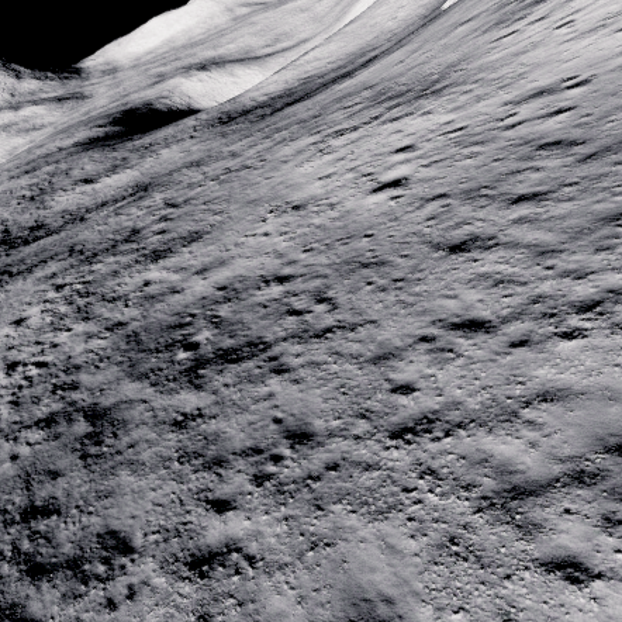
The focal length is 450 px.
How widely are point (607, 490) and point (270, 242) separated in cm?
1440

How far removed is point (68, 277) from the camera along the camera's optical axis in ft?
87.9

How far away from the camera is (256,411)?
10078mm

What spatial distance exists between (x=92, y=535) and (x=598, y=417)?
9.74 meters

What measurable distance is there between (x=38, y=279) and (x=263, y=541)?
27.9 metres

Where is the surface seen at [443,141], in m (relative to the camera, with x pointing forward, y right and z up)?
(17.46, 5.06, 6.32)

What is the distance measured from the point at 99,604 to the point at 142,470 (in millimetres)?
2902

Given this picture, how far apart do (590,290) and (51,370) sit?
1744 cm

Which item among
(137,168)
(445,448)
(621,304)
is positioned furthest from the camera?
(137,168)

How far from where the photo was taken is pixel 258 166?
29018 millimetres

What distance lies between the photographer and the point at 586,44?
56.5ft

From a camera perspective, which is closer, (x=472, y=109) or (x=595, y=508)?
(x=595, y=508)

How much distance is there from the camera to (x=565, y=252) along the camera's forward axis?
31.2ft

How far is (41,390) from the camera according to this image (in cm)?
1599

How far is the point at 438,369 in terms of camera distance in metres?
8.60

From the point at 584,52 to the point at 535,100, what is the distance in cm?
301

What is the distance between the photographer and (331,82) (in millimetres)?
47681

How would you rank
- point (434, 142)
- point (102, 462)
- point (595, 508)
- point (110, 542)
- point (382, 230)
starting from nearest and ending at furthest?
point (595, 508), point (110, 542), point (102, 462), point (382, 230), point (434, 142)

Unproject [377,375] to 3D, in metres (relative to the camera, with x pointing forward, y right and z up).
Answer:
(9.26, 1.41, -1.36)

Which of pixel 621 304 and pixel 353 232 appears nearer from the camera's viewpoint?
pixel 621 304

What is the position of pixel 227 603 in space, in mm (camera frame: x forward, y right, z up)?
(6648, -1292, -4536)

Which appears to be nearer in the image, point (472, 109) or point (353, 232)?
point (353, 232)

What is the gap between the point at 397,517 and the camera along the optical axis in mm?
6573
